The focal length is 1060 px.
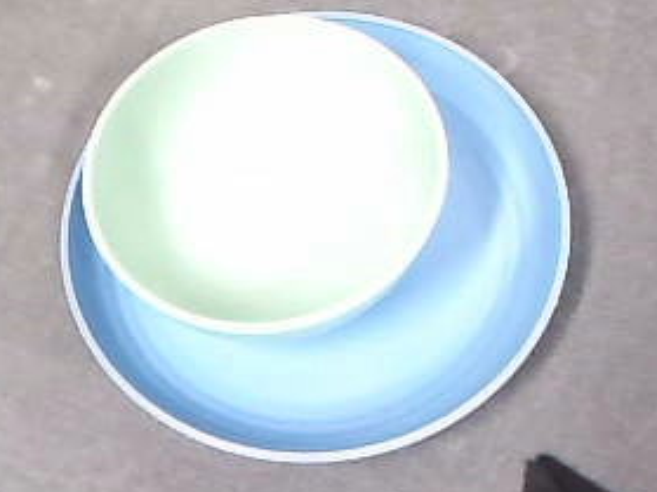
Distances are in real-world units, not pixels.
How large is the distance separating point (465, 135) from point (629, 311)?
3.90 inches

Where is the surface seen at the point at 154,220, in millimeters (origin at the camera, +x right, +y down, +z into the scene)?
(-70, -11, 425)

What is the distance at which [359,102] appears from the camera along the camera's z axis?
43.3 centimetres

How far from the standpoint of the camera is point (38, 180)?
46.5cm

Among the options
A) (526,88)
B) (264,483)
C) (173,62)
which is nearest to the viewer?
(264,483)

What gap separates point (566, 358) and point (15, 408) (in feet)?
0.71

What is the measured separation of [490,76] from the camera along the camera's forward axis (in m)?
0.45

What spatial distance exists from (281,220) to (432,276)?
0.07 meters

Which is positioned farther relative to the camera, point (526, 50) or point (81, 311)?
point (526, 50)

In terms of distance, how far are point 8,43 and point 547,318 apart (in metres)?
0.28

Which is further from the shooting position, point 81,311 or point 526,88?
point 526,88

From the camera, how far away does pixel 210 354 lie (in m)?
0.42

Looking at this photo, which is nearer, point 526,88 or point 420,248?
point 420,248

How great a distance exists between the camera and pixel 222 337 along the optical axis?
42.6 cm

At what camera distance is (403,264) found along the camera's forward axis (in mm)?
407

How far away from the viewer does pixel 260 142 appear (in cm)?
46.0

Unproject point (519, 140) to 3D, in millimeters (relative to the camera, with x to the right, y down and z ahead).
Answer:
(77, -43, 444)

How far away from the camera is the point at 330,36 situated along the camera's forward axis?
42.3 cm

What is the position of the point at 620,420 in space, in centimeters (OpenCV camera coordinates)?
(10.6, 6.4, 40.6)

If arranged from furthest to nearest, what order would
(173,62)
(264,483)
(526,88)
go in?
(526,88)
(173,62)
(264,483)

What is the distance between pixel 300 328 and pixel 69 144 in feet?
0.51

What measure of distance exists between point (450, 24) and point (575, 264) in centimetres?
13.0

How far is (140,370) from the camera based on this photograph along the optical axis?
40.9cm
